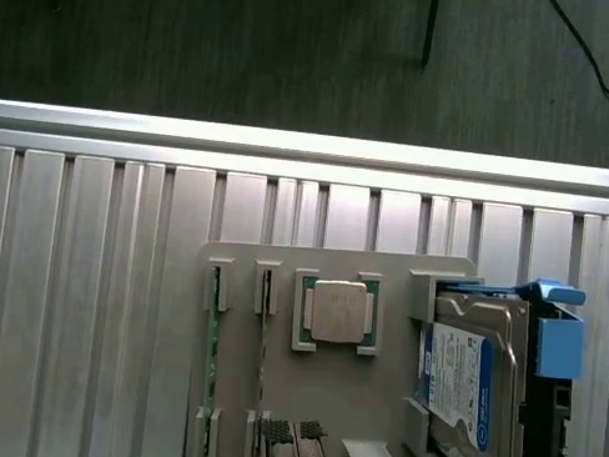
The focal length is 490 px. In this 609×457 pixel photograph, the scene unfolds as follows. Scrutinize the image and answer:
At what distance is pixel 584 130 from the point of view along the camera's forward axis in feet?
4.358

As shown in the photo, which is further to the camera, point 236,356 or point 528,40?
point 528,40

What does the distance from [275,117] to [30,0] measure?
0.696 metres

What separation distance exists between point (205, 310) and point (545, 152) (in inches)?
47.13

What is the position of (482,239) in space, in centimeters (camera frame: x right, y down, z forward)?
(13.6, 0.9, 38.8)

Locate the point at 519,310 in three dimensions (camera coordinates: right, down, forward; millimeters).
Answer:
(100, 38, 234)

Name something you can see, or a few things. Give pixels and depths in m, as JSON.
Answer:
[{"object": "ram stick", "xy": [261, 358], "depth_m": 0.354}, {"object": "grey holder", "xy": [368, 385], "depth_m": 0.365}]

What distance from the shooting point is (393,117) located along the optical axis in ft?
4.186

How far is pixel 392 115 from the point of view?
1.276m

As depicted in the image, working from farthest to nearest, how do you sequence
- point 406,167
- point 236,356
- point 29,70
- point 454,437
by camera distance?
point 29,70, point 406,167, point 236,356, point 454,437

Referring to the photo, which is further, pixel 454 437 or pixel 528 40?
pixel 528 40

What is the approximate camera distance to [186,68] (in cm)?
123.8

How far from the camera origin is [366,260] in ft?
1.226

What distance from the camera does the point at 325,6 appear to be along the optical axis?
129.2 centimetres

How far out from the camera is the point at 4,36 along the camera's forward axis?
120.9 cm

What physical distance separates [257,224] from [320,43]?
1.020 meters

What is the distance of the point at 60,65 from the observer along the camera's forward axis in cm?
121.1

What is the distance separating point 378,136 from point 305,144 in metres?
0.915
